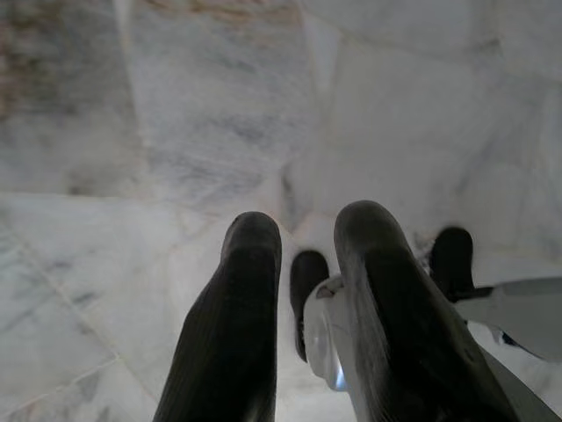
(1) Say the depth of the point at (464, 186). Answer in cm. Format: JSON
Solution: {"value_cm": 62.5}
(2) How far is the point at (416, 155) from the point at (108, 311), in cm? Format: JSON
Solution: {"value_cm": 60.3}
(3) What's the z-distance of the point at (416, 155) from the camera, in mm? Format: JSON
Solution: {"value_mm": 617}
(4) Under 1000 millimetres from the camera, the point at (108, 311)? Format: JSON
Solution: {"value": true}
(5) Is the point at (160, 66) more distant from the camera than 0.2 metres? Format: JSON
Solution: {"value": true}
